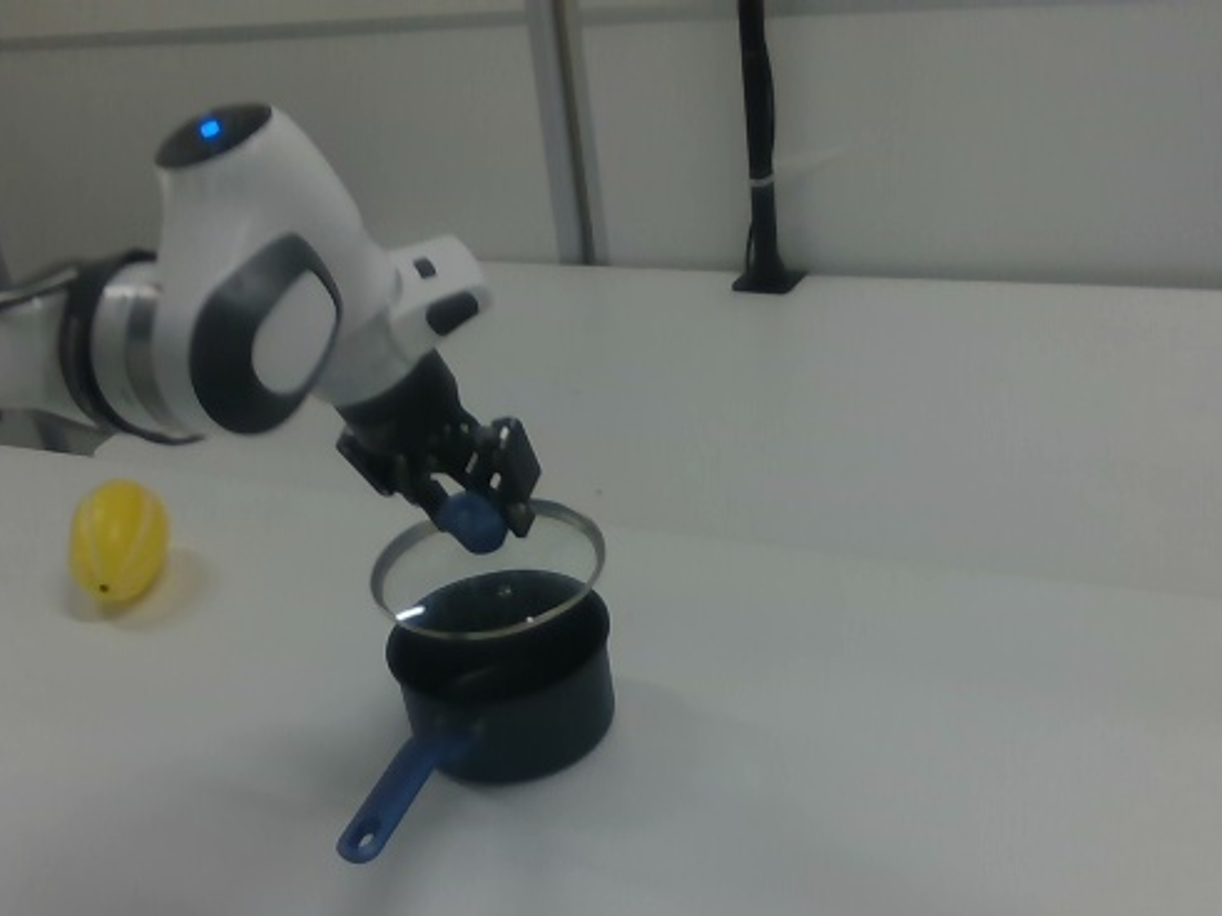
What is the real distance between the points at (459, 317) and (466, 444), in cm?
9.3
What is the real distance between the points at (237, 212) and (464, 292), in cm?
15.6
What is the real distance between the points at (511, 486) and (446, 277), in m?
0.152
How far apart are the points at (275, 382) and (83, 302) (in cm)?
11.8
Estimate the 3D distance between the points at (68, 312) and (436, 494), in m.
0.316
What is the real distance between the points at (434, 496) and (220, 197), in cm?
32.0
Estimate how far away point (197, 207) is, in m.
0.789
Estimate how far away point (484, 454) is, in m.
1.009
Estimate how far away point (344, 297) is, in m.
0.860
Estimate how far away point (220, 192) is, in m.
0.789
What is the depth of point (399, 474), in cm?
101.8
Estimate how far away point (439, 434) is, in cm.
96.8
